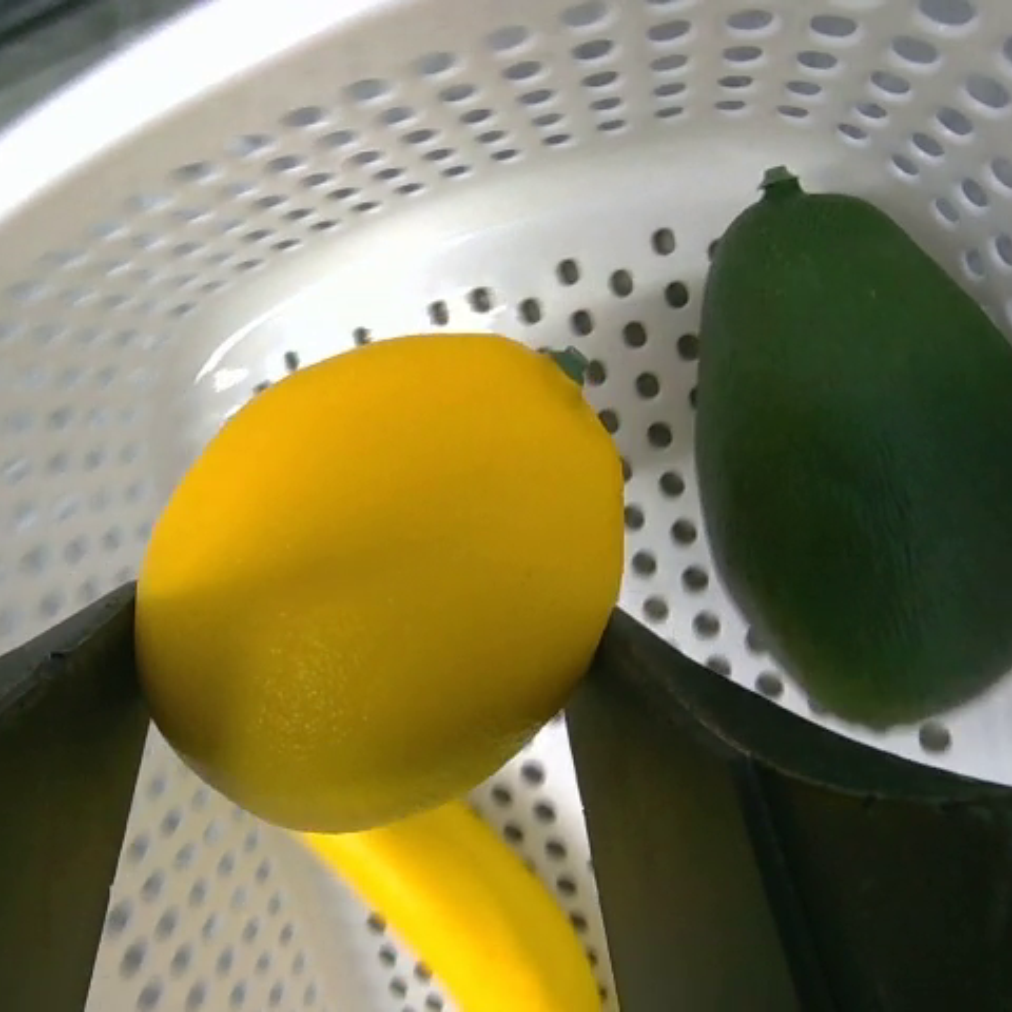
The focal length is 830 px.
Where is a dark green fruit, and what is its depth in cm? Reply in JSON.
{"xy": [869, 441], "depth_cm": 13.3}
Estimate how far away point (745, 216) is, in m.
0.15
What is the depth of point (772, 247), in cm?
14.4
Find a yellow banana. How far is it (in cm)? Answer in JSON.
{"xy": [443, 880], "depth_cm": 20.7}
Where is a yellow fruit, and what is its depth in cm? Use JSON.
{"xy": [378, 589], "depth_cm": 10.6}
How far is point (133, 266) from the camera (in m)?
0.18
